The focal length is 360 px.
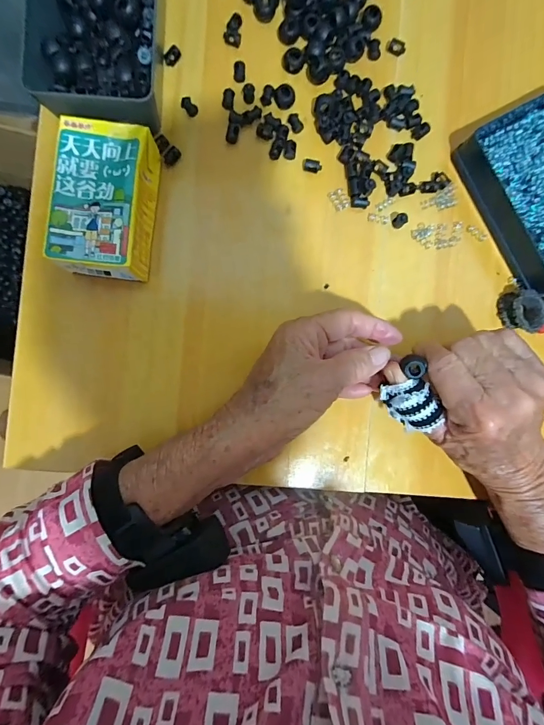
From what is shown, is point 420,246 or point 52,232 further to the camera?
point 420,246

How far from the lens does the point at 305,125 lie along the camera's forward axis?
311mm

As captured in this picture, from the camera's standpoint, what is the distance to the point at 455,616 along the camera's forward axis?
23.6cm

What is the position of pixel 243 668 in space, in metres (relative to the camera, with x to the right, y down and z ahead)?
(-0.015, 0.162, 0.191)

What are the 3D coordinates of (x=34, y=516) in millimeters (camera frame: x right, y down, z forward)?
(-144, 93, 218)

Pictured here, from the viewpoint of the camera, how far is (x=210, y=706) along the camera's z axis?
0.176 metres

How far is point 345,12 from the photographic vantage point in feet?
0.989

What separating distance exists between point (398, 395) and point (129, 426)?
21.5 cm

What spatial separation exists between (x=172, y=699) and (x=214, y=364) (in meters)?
0.209

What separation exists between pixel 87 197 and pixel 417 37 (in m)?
0.317

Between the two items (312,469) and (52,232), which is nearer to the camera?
(52,232)

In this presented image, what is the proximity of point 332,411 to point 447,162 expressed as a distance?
24.0 centimetres

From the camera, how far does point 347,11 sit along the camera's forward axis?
30.2cm

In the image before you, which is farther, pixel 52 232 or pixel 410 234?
pixel 410 234

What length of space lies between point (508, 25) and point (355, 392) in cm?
36.0

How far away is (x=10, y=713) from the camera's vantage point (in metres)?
0.171

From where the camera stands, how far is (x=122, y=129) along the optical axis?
0.866 ft

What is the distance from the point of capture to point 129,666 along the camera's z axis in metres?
0.183

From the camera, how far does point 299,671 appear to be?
0.185m

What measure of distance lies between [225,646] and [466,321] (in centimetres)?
29.8

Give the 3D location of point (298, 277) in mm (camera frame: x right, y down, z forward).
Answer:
(23, -73, 309)
